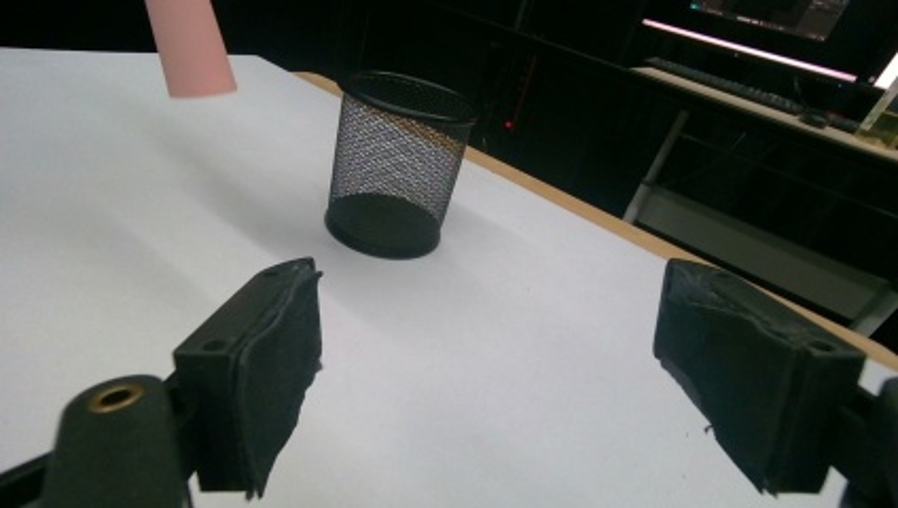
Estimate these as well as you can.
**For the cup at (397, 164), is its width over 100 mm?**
No.

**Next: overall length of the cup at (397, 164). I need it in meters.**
0.127

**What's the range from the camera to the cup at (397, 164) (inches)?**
10.7

